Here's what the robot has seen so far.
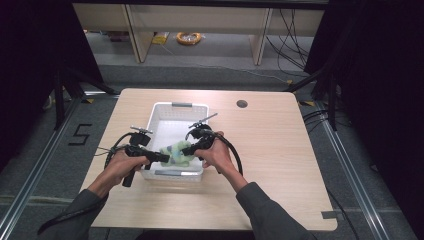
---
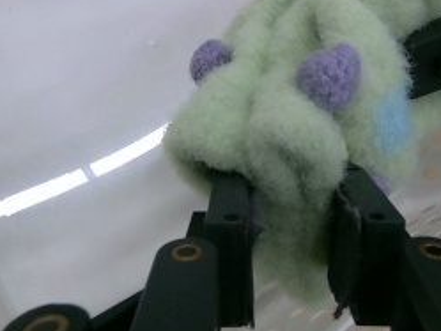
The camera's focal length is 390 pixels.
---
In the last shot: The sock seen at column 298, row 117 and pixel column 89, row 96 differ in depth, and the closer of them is the sock seen at column 298, row 117.
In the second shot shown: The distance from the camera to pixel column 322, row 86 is 82 millimetres.
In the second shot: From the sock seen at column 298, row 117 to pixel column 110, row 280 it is 111 millimetres.
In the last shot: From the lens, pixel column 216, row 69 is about 97 millimetres away.
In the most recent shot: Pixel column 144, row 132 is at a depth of 179 millimetres.
